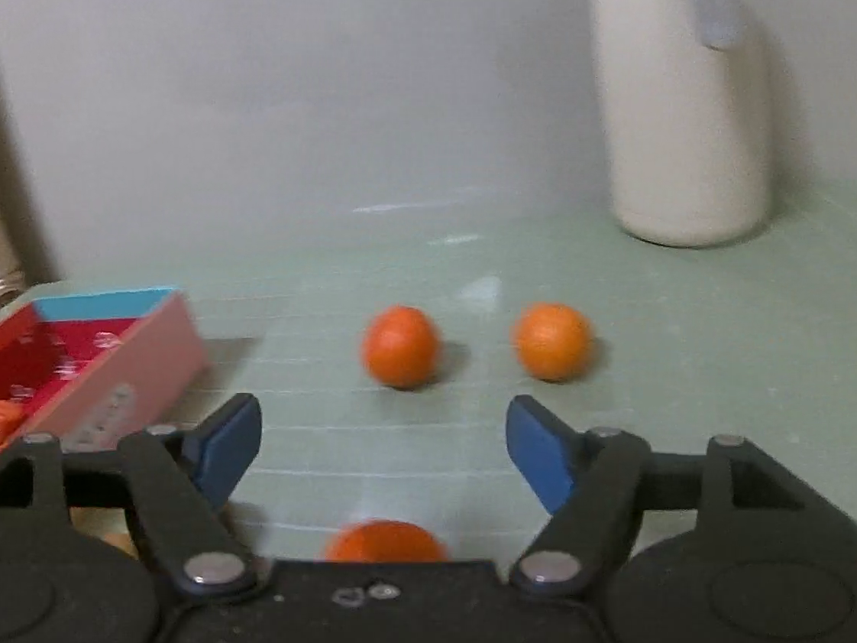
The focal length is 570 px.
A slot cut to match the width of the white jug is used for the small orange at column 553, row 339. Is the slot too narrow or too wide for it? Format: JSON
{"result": "too wide"}
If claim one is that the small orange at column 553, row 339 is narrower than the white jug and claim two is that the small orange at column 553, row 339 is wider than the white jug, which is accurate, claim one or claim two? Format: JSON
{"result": "claim one"}
